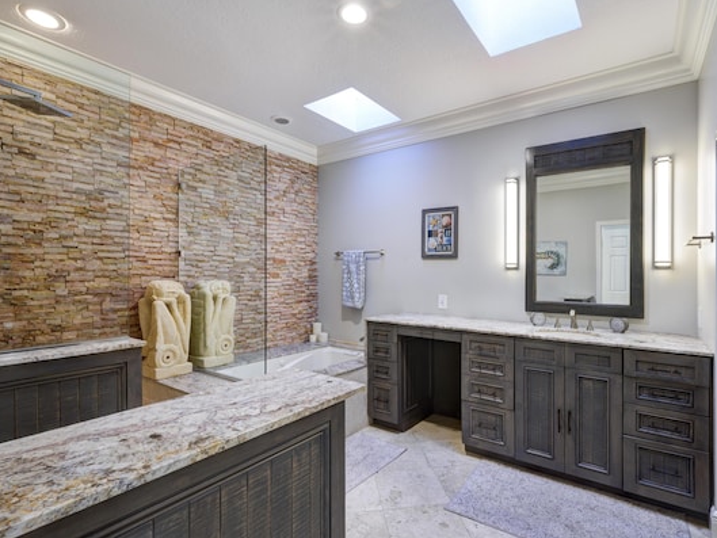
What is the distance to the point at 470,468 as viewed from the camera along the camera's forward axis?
99.2 inches

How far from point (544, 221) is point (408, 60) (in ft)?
5.11

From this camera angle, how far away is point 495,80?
2706 millimetres

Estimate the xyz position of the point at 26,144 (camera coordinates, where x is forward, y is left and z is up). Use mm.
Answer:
(1849, 1530, 576)

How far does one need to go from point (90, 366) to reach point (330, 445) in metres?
1.40

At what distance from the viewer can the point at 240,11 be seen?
209 centimetres

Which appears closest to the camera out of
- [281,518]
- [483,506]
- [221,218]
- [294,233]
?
[281,518]

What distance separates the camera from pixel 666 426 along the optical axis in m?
1.93

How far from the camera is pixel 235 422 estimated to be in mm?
900

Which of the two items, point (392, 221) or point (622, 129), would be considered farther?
point (392, 221)

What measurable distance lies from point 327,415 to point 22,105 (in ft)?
6.63

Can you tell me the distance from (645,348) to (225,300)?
2888 millimetres

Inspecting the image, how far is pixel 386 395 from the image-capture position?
3126mm

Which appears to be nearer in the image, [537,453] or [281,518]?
[281,518]

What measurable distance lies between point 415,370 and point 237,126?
9.14 ft

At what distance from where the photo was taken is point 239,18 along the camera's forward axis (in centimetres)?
215

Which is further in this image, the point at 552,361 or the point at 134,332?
the point at 134,332

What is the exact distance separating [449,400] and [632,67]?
2.91 meters

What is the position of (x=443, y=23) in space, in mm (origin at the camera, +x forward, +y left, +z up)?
(2118, -486, 1377)

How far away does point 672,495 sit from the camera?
1907mm

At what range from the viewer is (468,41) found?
2262mm

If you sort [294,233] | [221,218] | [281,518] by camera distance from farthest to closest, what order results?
[294,233], [221,218], [281,518]

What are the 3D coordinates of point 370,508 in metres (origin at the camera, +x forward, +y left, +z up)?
(2.14, -0.08, -1.38)
